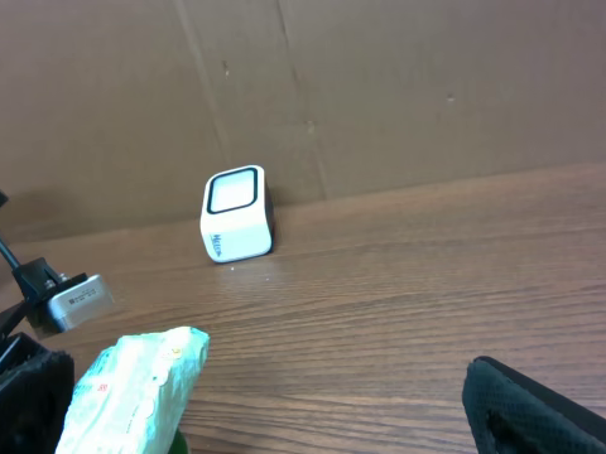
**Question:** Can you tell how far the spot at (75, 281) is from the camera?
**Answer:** About 25.6 cm.

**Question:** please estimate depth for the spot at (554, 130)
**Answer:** About 54.2 cm.

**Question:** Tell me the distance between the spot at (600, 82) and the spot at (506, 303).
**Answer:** About 32.9 cm.

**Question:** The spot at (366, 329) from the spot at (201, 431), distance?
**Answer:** About 16.2 cm.

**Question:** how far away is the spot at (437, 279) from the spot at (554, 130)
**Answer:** About 28.7 cm.

